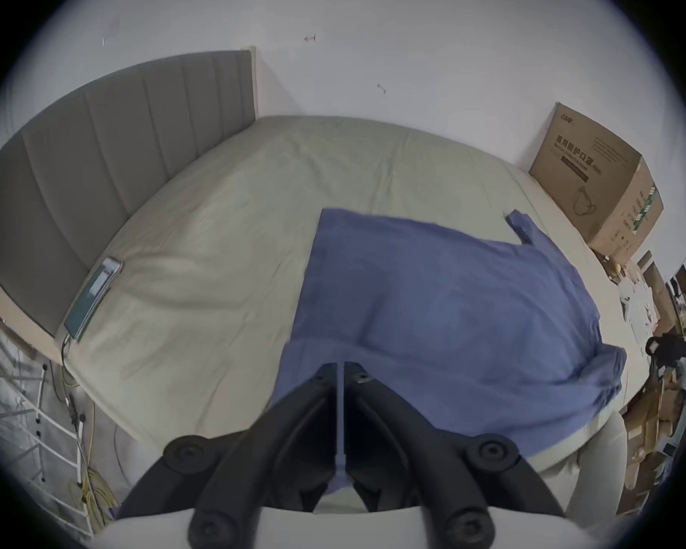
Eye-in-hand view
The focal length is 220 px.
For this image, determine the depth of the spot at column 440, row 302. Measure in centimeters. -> Somewhere near 25.9 centimeters.
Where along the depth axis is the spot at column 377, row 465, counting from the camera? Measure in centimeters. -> Roughly 6.3 centimeters from the viewpoint.
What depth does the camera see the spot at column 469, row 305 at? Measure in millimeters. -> I'd estimate 258 millimeters.
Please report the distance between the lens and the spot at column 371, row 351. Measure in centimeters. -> The depth is 21.1 centimeters.
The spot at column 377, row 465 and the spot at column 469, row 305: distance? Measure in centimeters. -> About 25.2 centimeters.
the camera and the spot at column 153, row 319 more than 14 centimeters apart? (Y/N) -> Y
